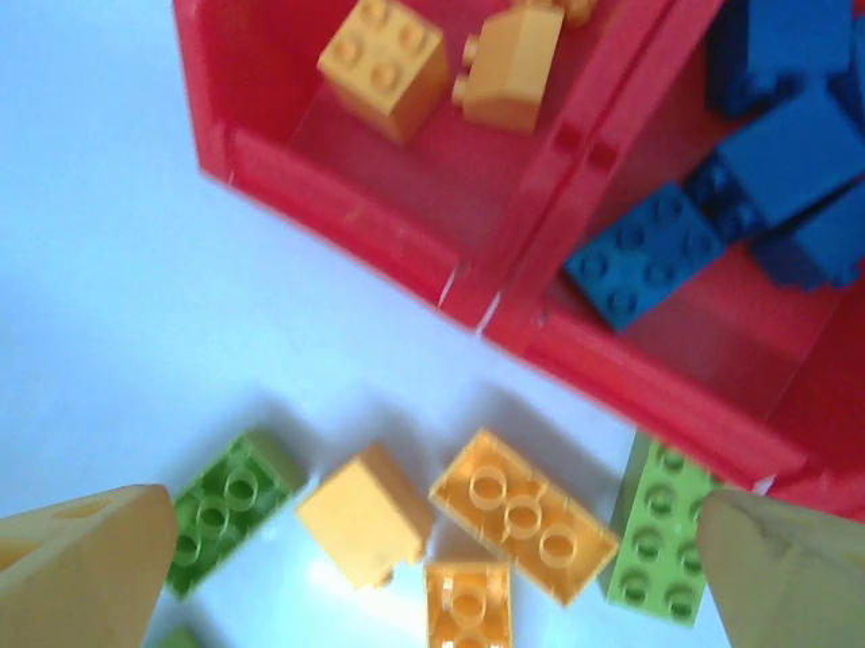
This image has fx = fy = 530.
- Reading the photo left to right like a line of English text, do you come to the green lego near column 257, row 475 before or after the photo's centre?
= before
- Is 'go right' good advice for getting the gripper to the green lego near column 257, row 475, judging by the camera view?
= no
